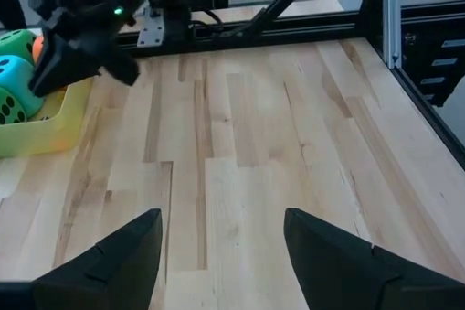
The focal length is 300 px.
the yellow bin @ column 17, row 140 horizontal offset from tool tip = 26.6 centimeters to the left.
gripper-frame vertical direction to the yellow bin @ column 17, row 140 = Down.
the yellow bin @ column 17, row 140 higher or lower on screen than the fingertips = Higher.
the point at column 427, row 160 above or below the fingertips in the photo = Above.
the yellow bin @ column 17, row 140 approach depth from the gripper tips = 30.6 centimeters.
